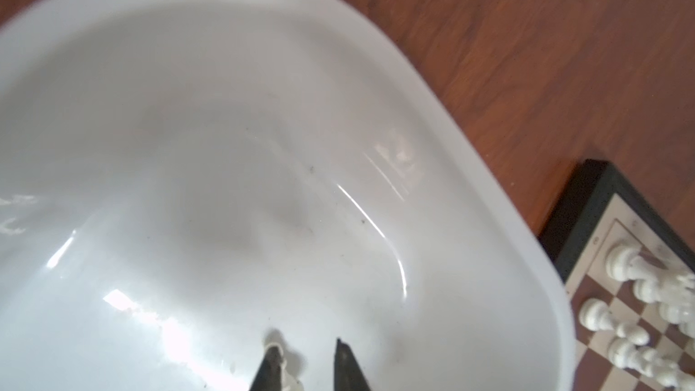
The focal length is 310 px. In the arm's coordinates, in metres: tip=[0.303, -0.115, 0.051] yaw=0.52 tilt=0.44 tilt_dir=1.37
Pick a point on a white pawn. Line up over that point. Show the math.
White pawn: at (596, 317)
Where the gripper would land: (279, 300)
Gap right in the image ≈ 0.166 m
Gap up in the image ≈ -0.024 m
Image right, in the arm's axes = (cos(yaw), sin(yaw)) = (cos(0.52), sin(0.52)) = (0.868, 0.497)
Image up, in the arm's axes = (-sin(yaw), cos(yaw)) = (-0.497, 0.868)
Move = gap right · image right + gap up · image up = 0.166 · (0.868, 0.497) + (-0.024) · (-0.497, 0.868) = (0.156, 0.062) m
Goal = tip + move = (0.303, -0.115) + (0.156, 0.062) = (0.459, -0.053) m
Length of the move = √(0.156² + 0.062²) = 0.168 m
Lined up already (within 0.02 m)? 0.168 ≥ 0.02, so no
